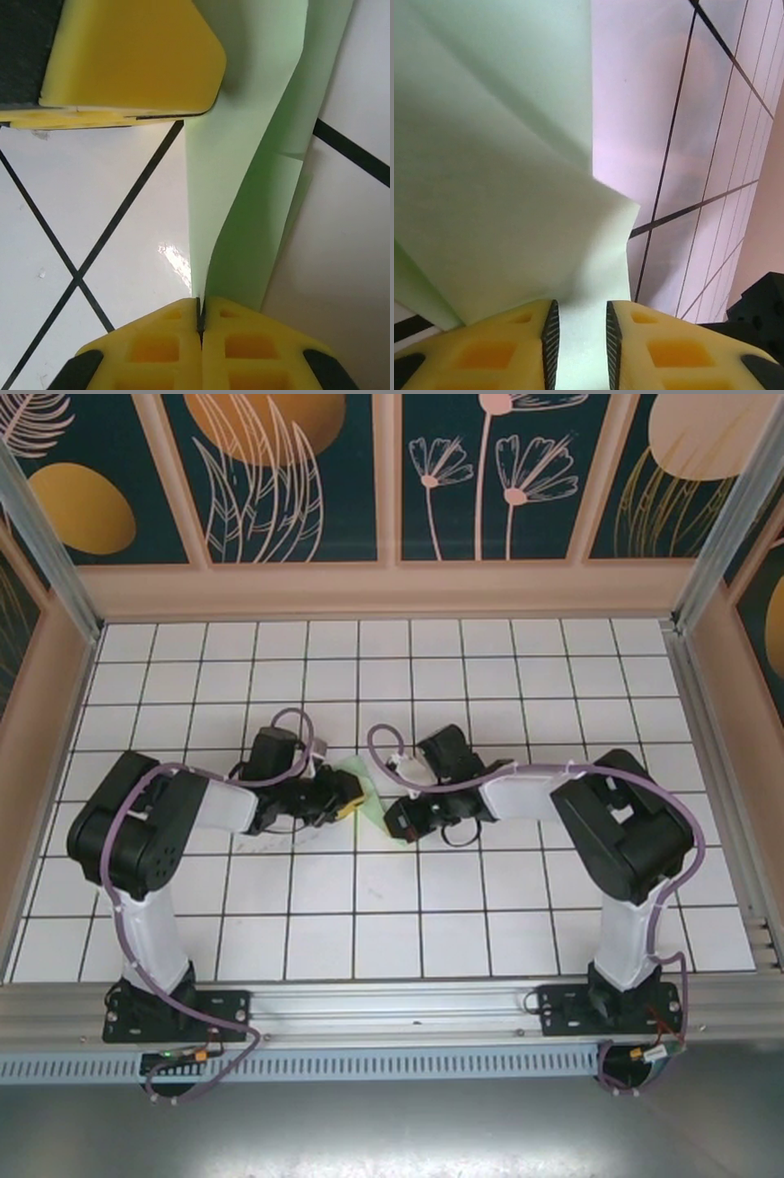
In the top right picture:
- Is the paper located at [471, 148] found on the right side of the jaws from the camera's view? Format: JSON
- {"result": false}
